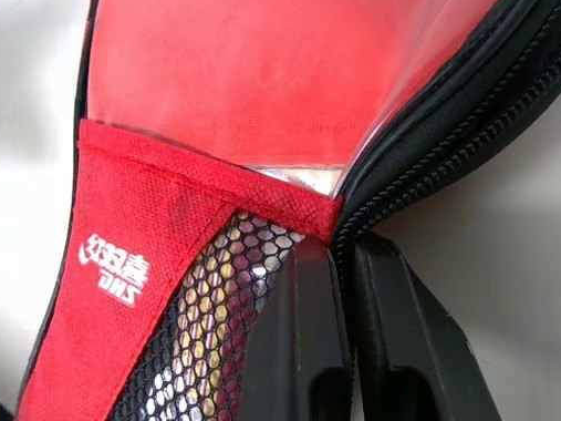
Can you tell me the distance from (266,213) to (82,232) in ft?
0.257

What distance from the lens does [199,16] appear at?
0.134 metres

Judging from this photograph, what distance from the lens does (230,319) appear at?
107 millimetres

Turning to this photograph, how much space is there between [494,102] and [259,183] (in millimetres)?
53

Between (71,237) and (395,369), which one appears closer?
(395,369)

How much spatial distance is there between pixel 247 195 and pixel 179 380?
0.052 metres

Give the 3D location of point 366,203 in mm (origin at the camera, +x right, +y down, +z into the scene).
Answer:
(16, -1, 81)

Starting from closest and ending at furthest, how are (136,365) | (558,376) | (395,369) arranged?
(395,369), (558,376), (136,365)

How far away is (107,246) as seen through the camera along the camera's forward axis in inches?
5.51

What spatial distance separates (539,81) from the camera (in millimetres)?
73

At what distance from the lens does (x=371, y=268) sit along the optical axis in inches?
2.91

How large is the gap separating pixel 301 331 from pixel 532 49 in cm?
6.1

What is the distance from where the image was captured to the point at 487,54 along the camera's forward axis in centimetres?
7.1

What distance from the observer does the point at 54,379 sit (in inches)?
6.14

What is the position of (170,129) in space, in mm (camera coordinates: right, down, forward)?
(-34, -25, 133)

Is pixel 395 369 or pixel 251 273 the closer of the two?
pixel 395 369

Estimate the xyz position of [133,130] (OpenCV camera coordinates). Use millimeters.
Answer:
(-49, -26, 144)

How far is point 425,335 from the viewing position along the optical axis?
0.064m

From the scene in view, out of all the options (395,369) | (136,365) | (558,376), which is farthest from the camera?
(136,365)

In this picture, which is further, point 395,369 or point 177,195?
point 177,195

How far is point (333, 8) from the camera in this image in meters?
0.109

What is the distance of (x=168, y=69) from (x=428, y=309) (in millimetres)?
111

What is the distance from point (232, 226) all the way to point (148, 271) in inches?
1.43
